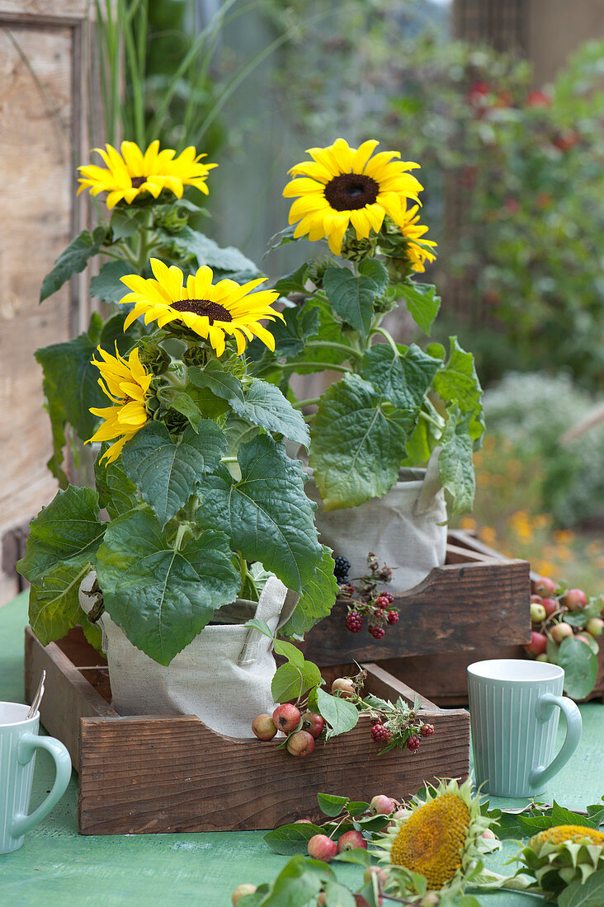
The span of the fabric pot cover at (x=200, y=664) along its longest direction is 133 mm.
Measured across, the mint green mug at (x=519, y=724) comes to 93 mm.
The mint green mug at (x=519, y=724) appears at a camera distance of 1246 mm.
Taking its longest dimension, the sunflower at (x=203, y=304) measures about 133 mm.
